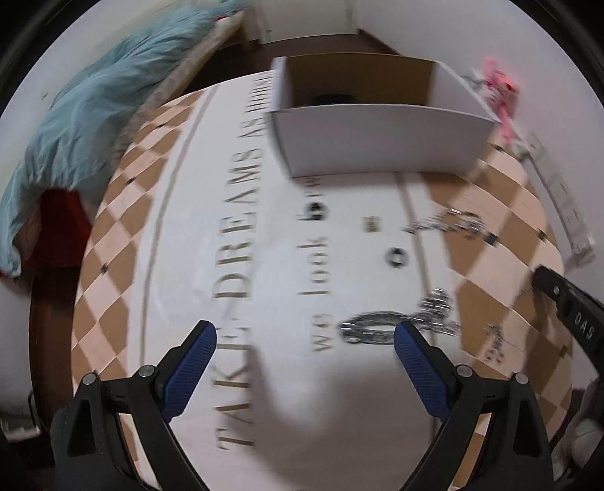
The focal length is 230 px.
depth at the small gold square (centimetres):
16.9
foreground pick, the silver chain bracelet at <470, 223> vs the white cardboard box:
white cardboard box
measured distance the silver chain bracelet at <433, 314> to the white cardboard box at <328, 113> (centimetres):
15.1
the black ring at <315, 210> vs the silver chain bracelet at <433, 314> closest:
silver chain bracelet
